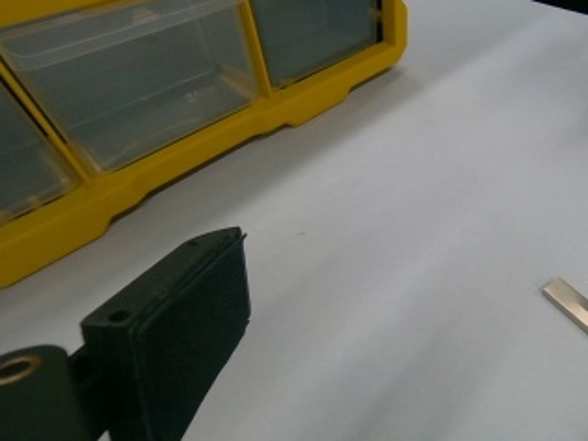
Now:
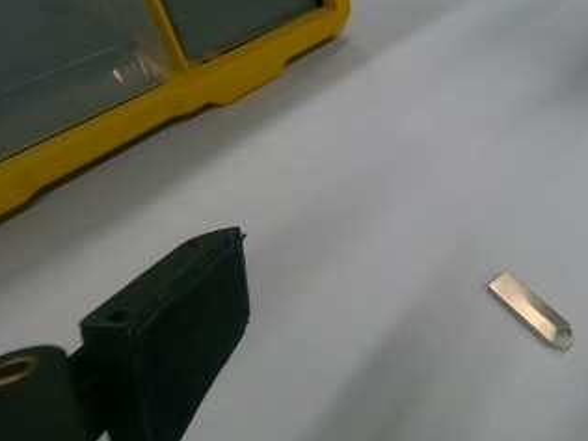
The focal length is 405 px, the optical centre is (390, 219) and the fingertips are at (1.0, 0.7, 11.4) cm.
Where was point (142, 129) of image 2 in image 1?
[229, 144]
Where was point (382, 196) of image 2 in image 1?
[441, 209]
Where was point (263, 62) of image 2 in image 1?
[333, 89]
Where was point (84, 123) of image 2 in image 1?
[186, 138]
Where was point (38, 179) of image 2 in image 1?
[150, 183]
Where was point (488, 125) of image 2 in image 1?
[533, 150]
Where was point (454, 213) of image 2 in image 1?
[508, 226]
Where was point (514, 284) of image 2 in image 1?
[566, 289]
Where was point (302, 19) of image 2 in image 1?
[365, 52]
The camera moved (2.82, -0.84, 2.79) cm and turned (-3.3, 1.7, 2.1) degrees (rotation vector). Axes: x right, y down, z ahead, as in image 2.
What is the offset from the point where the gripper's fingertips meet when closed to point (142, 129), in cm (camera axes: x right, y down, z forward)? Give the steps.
In image 1: (229, 144)
Lens distortion: small
Corrected for the turn = (229, 144) rotated by (3.3, -1.7, -2.1) degrees = (210, 125)
Shift in x = 210 - 142 = 68 px
Pixels from centre = 210 - 390 = -180 px
Depth = (focal length * move right - pixels from centre * move ahead) / shift = (405 * 2.82 - (-180) * 2.79) / 68 = (1142.1 - (-502.2)) / 68 = 1644.3 / 68 = 24.2 cm
Right of the camera = (x - centre x) * depth / focal length = (142 - 390) * 24.2 / 405 = -14.8 cm
Down from the camera = (y - centre y) * depth / focal length = (129 - 219) * 24.2 / 405 = -5.4 cm
From the fingertips = (right, down, depth) - fingertips = (-14.8, -5.4, 24.2) - (1.0, 0.7, 11.4) = (-15.8, -6.1, 12.8) cm
Between the fingers? no
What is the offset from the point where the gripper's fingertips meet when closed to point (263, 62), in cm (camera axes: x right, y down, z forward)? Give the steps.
In image 1: (333, 89)
Lens distortion: small
Corrected for the turn = (333, 89) rotated by (3.3, -1.7, -2.1) degrees = (314, 65)
Shift in x = 314 - 263 = 51 px
Pixels from centre = 314 - 390 = -76 px
Depth = (focal length * move right - pixels from centre * move ahead) / shift = (405 * 2.82 - (-76) * 2.79) / 51 = (1142.1 - (-212.04)) / 51 = 1354.14 / 51 = 26.6 cm
Right of the camera = (x - centre x) * depth / focal length = (263 - 390) * 26.6 / 405 = -8.3 cm
Down from the camera = (y - centre y) * depth / focal length = (62 - 219) * 26.6 / 405 = -10.3 cm
From the fingertips = (right, down, depth) - fingertips = (-8.3, -10.3, 26.6) - (1.0, 0.7, 11.4) = (-9.3, -11.0, 15.2) cm
Between the fingers? no
